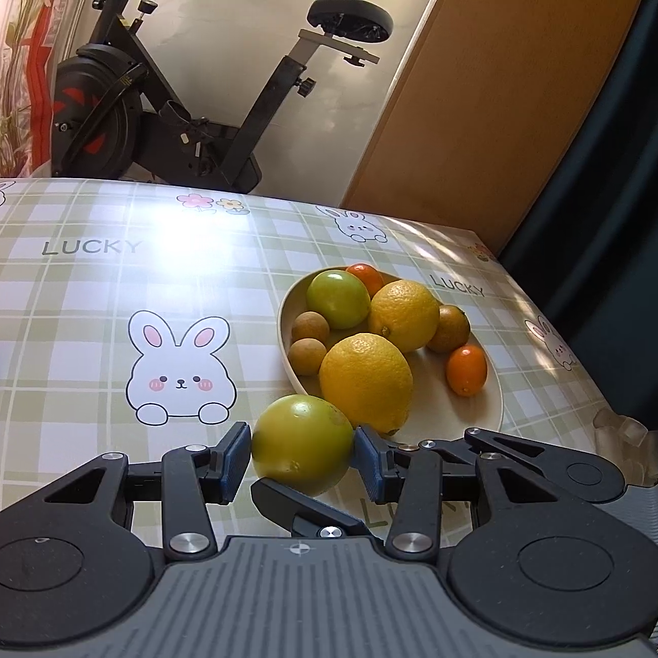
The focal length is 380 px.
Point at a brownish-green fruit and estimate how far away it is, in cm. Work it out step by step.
Position in the image: (449, 328)
Endpoints: (443, 353), (458, 308)
Size in pixels = √((458 - 443)² + (353 - 308)²) = 47 px
Real size ≈ 4.0 cm
Distance = focal length × real size / size in pixels = 380 × 4.0 / 47 = 32.3 cm
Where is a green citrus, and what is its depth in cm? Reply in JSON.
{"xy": [302, 444], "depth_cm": 13.1}
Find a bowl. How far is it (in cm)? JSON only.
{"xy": [486, 405], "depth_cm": 27.6}
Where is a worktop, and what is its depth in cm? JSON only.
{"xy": [71, 284], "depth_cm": 24.5}
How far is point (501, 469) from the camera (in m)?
0.083
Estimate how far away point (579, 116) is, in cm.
41.2
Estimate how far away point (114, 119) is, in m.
0.847
